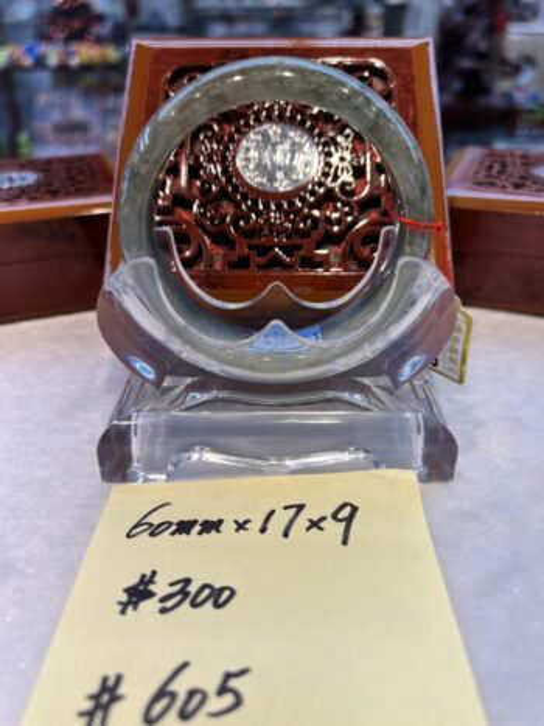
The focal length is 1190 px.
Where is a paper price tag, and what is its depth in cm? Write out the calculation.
Location: (456, 350)
Edges: (449, 380), (465, 310)
Span in pixels = √((465 − 449)² + (380 − 310)²) = 72 px
Actual span ≈ 1.8 cm
Distance = focal length × actual span / span in pixels = 1190 × 1.8 / 72 = 29.8 cm
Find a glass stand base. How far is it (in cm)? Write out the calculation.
Location: (275, 429)
Edges: (101, 436), (446, 429)
Span in pixels = √((446 − 101)² + (436 − 429)²) = 345 px
Actual span ≈ 8.0 cm
Distance = focal length × actual span / span in pixels = 1190 × 8.0 / 345 = 27.6 cm
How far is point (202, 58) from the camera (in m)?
0.332
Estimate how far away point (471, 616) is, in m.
0.242
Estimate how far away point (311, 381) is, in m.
0.274
